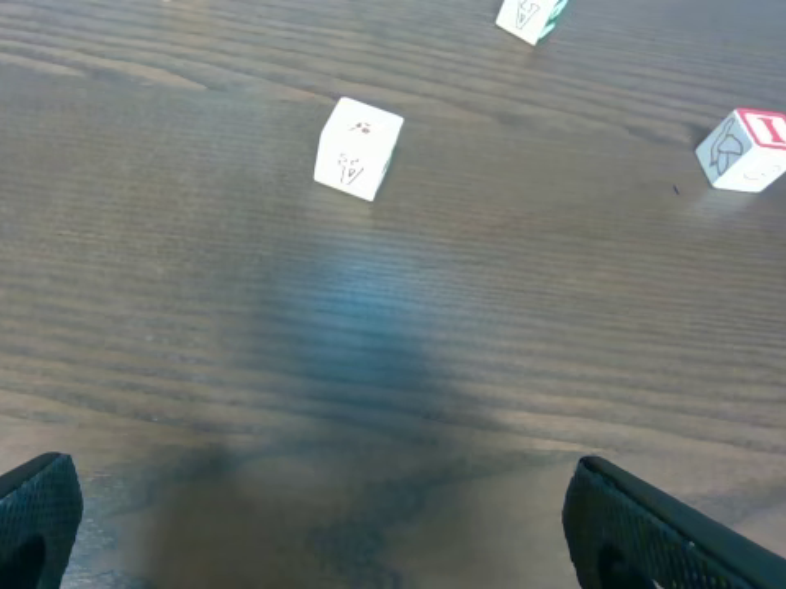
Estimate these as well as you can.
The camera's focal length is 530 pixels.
**How far is the cube located at x=752, y=148 displaced vertically from the end effector's aim, in the end effector frame, in inches?**
It's 0.9 in up.

**For alignment with the cube located at x=752, y=148, is a left correction of the hand required?**
no

**Robot, how far forward along the tool axis is the cube located at x=752, y=148 from your fingertips, in inches?**
Around 8.0 in to go.

